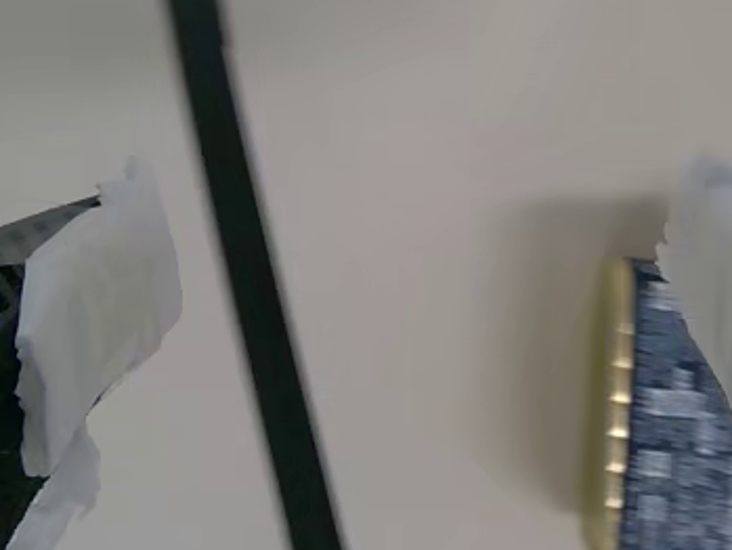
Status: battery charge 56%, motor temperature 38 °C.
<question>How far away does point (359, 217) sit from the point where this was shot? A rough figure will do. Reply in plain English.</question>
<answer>It's 29 centimetres away.</answer>
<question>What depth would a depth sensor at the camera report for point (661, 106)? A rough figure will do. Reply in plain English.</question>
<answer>It's 28 centimetres away.</answer>
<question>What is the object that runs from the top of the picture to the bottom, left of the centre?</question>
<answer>It is a long, straight, dark strip.</answer>
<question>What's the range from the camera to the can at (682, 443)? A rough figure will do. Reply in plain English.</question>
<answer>About 24 centimetres from the camera.</answer>
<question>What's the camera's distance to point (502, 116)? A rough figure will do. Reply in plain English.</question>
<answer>28 centimetres or so.</answer>
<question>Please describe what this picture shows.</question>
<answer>The picture shows a pale surface crossed by a long dark strip, with torn white material covering part of a dark object at the left and part of a blue patterned object with a gold-coloured edge at the right.</answer>
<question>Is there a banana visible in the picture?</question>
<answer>No, there is no banana visible in the picture.</answer>
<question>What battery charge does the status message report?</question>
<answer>The status message reports a battery charge of 56%.</answer>
